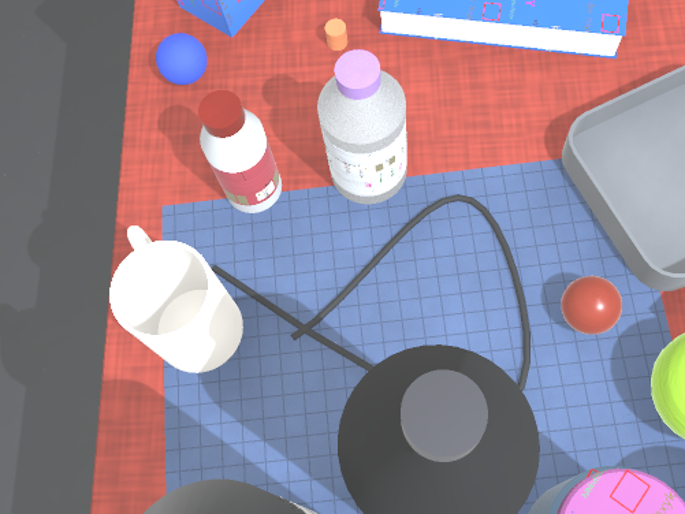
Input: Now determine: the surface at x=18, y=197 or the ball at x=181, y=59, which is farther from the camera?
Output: The surface at x=18, y=197
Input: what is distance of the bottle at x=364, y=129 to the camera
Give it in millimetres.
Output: 544 millimetres
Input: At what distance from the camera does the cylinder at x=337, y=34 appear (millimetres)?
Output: 680 millimetres
